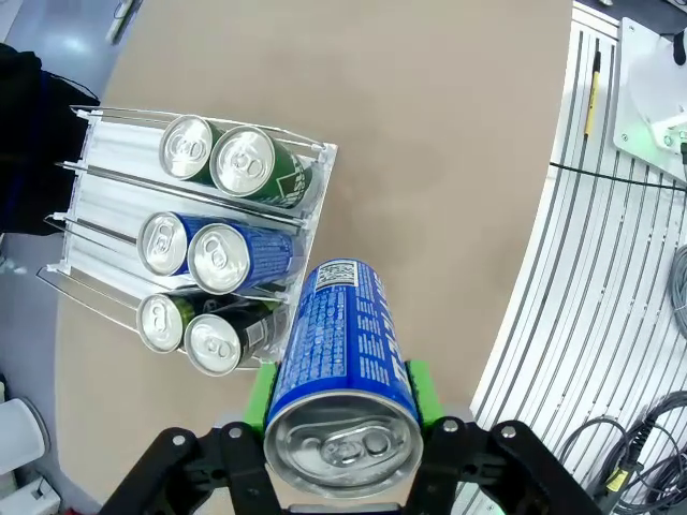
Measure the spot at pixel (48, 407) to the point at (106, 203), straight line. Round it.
204 centimeters
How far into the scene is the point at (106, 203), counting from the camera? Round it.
45 centimeters
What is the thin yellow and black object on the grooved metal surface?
A pen or similar slim tool
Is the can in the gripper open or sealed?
Sealed
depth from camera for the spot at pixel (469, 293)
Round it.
38 centimeters
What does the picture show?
A gripper with green fingertips holds a blue drink can above a tan surface, near a white wire-sided rack with more cans lying in it.
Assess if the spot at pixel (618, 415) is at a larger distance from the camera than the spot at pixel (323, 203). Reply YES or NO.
YES
